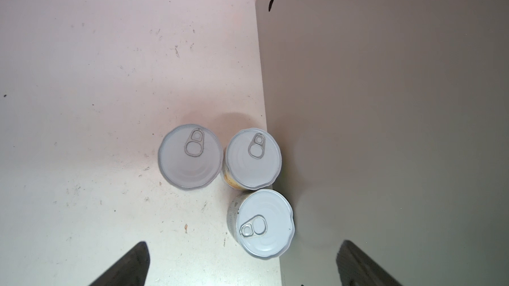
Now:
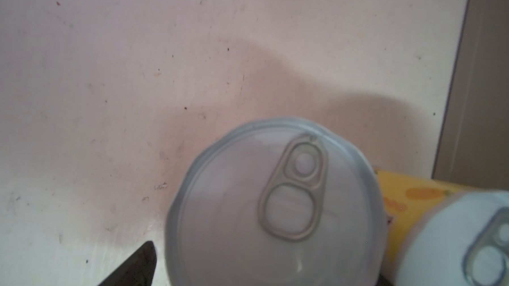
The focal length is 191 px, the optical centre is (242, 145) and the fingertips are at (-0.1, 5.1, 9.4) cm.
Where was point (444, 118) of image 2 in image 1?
[266, 116]
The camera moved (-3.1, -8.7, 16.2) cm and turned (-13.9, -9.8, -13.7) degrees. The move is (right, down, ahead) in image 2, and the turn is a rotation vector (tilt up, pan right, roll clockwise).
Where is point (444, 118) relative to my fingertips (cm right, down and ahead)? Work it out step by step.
In image 1: (266, 116)
Lens distortion: small
With the camera's turn undone = (266, 116) rotated by (13.9, 9.8, 13.7) degrees = (316, 75)
Shift in x = 316 − 444 = -128 px
Pixels from centre = 316 − 242 = 74 px
Depth = (focal length × move right − pixels from centre × move ahead) / shift = (191 × (-3.1) − 74 × 16.2) / (-128) = (-592.1 − 1198.8) / (-128) = -1790.9 / (-128) = 14.0 cm
Right of the camera = (x − centre x) × depth / focal length = (444 − 242) × 14.0 / 191 = 14.8 cm
Down from the camera = (y − centre y) × depth / focal length = (118 − 145) × 14.0 / 191 = -2.0 cm
Offset = (right, down, depth) − fingertips = (14.8, -2.0, 14.0) − (-0.1, 5.1, 9.4) = (14.9, -7.1, 4.6) cm
If I closed now, would that point be between the fingertips? no
